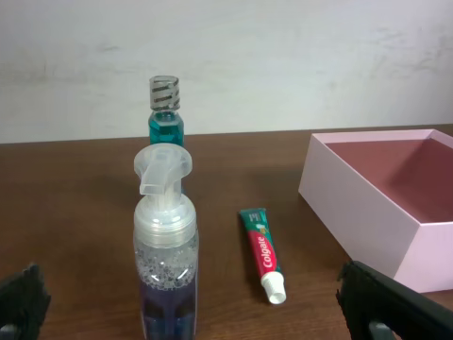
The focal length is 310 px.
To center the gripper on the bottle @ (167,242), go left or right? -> Left.
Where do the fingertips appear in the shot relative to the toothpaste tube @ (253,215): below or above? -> Below.
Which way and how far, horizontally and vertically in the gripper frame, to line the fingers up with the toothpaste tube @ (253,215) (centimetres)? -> Right: 7.0 cm, down: 14.3 cm.
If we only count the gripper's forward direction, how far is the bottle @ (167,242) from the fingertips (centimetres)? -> 7.1 cm.
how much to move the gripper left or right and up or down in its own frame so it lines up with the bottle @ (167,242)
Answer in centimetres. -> Left: 1.6 cm, down: 4.3 cm.
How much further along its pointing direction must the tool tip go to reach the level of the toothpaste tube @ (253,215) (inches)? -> 9.6 in.
